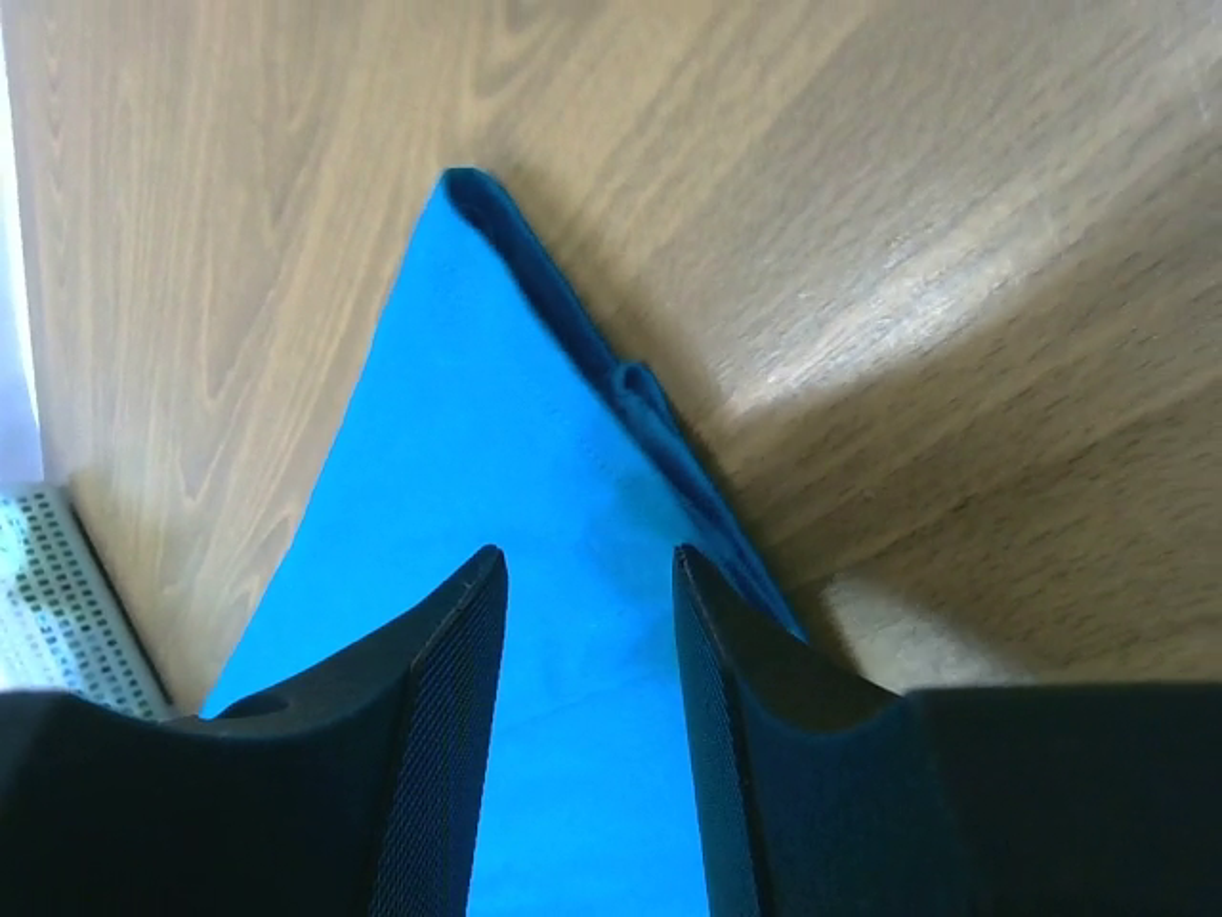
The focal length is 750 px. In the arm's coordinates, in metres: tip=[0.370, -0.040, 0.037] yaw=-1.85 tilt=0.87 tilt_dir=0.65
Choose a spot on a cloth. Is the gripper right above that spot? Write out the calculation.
Cloth: pixel (499, 428)
Spot straight below the gripper: (652, 526)
Gap right in the image ≈ -0.047 m
Gap up in the image ≈ 0.011 m
Image right, in the arm's axes = (cos(yaw), sin(yaw)) = (cos(-1.85), sin(-1.85)) = (-0.276, -0.961)
Image up, in the arm's axes = (-sin(yaw), cos(yaw)) = (0.961, -0.276)
Move = gap right * image right + gap up * image up = -0.047 * (-0.276, -0.961) + 0.011 * (0.961, -0.276) = (0.024, 0.042) m
New position = tip + move = (0.370, -0.040) + (0.024, 0.042) = (0.394, 0.002) m
Length of the move = sqrt(0.024^2 + 0.042^2) = 0.048 m
Lined up (within 0.02 m)? 0.048 >= 0.02, so no
